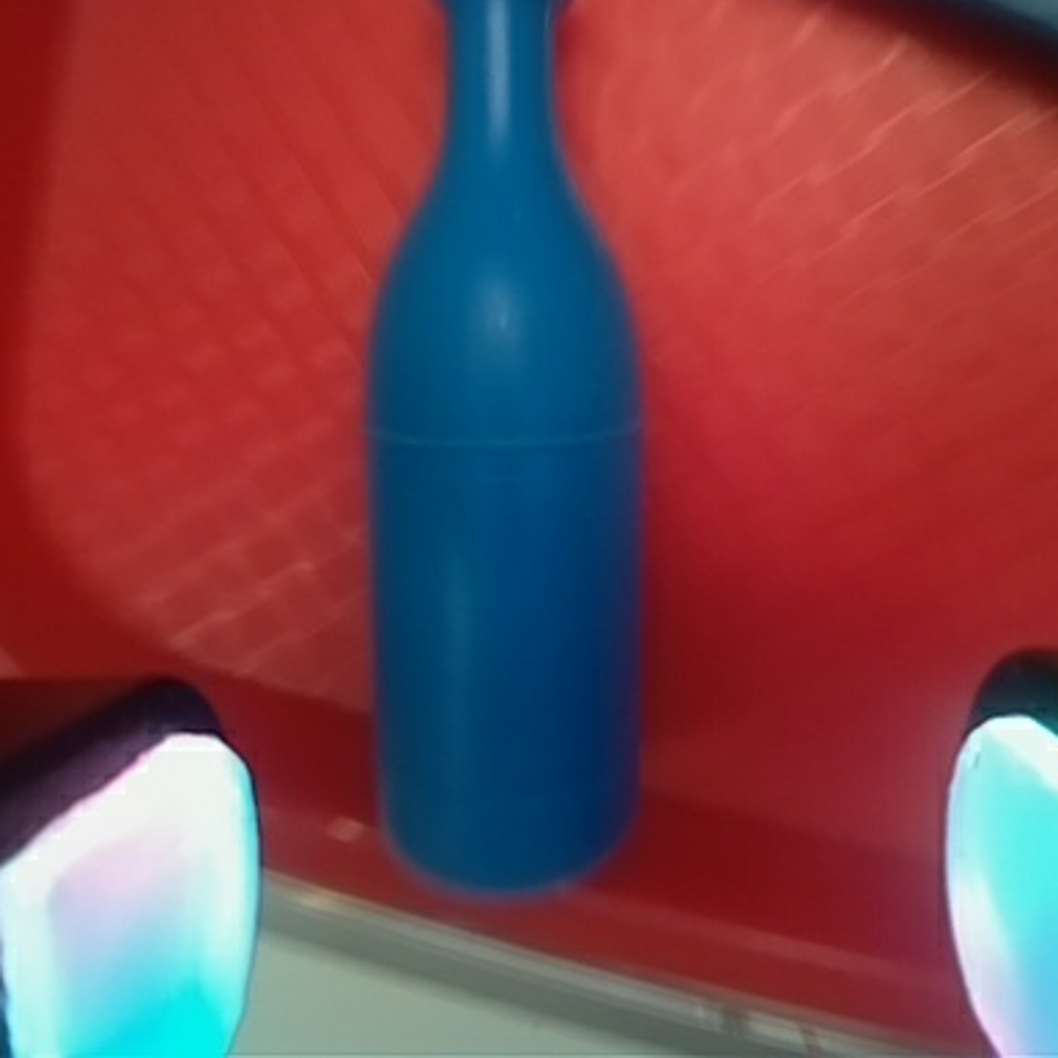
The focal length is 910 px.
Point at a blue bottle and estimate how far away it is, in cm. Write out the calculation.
Location: (508, 538)
Endpoints: (368, 408), (640, 408)
Apparent size = 640 − 368 = 272 px
Physical size ≈ 3.7 cm
Distance = focal length × physical size / apparent size = 910 × 3.7 / 272 = 12.4 cm
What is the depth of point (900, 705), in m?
0.139
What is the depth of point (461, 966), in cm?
15.4
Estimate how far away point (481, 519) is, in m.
0.118
